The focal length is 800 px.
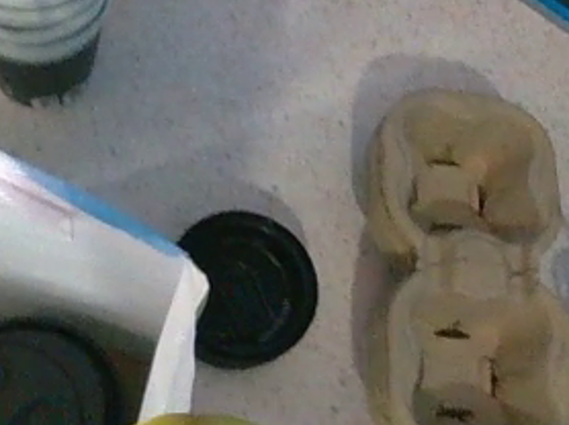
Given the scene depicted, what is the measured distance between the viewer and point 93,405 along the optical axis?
342mm

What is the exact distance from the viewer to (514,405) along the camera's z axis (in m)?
0.472

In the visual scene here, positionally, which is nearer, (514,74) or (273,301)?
(273,301)

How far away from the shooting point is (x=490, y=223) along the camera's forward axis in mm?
514

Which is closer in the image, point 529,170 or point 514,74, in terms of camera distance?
point 529,170

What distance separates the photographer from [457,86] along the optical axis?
594 millimetres

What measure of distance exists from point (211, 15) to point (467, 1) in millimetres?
200

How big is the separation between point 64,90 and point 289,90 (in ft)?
0.526

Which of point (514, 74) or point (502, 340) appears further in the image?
point (514, 74)

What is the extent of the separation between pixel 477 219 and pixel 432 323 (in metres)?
0.077

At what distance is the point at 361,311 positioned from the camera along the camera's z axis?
1.709 feet

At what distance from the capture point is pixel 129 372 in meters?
0.379

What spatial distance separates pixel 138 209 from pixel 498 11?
320mm

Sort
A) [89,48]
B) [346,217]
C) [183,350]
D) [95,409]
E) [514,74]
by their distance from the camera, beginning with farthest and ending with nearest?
[514,74], [346,217], [89,48], [95,409], [183,350]

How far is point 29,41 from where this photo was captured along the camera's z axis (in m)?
0.405

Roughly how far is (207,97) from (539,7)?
0.278 m

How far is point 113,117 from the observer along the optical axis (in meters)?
0.526

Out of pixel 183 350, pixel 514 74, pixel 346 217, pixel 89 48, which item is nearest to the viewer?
pixel 183 350

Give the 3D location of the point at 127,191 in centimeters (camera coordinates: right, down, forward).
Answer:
(-10.2, -1.4, 51.2)

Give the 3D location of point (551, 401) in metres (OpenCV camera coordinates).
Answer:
(0.140, 0.099, 0.450)

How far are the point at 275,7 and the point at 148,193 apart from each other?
17.5 cm

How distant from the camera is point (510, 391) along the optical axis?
47.5cm

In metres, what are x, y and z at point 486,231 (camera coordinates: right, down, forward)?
(0.122, 0.011, 0.510)
